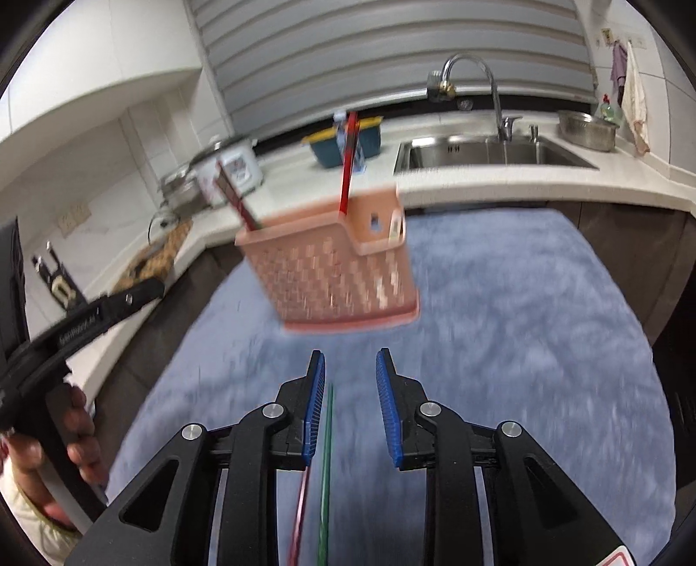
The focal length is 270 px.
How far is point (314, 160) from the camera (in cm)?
100.5
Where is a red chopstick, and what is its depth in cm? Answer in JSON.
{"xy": [351, 136], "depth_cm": 24.2}
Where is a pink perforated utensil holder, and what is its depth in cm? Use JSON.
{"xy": [332, 272], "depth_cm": 27.9}
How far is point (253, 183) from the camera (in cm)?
88.8
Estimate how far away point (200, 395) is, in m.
0.304
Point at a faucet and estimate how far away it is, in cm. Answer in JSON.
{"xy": [440, 89], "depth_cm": 57.1}
